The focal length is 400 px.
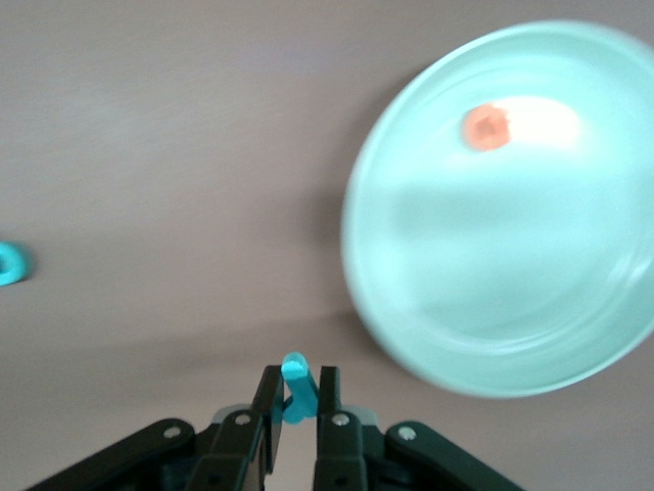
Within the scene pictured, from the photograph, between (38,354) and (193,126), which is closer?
(193,126)

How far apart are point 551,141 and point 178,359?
0.828 ft

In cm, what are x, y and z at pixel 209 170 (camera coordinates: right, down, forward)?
(-6.6, -4.2, 21.8)

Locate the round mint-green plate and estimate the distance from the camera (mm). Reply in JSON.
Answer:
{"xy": [491, 306], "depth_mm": 239}

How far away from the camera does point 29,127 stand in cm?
20.8

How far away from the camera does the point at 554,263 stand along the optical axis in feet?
0.775

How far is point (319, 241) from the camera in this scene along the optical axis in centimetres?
23.0

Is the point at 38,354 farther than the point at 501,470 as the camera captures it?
No

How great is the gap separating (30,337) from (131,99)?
0.499 ft

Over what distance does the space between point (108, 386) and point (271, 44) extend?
22.2cm

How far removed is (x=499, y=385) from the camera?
0.775 ft

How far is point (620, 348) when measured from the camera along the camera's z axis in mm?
232

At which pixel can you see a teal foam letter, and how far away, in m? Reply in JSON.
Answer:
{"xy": [295, 387], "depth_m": 0.149}

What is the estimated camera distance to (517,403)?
26.1cm

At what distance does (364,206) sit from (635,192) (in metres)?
0.159

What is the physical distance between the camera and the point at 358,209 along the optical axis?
204 mm

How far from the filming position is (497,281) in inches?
9.31

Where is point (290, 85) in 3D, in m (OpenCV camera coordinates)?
(-0.021, -0.087, 0.211)
